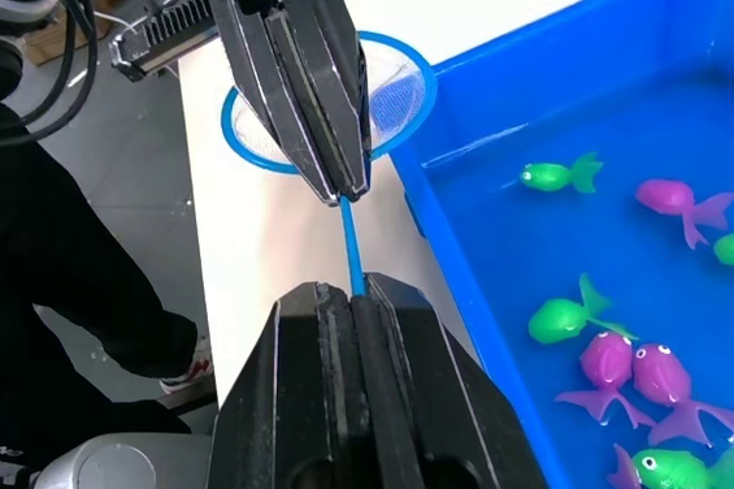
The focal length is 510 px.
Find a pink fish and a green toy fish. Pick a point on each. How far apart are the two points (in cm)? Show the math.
Pink fish: at (608, 355), depth: about 20.2 cm
Green toy fish: at (677, 476), depth: about 17.3 cm
Gap in the image plane: about 3.6 cm
Depth gap = 20.2 - 17.3 = 2.9 cm
Straight-line distance = sqrt(gap in the image plane^2 + depth gap^2) = sqrt(3.6^2 + 2.9^2) = 4.6 cm
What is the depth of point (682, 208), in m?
0.23
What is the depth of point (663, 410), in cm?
19.2
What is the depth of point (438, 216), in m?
0.21
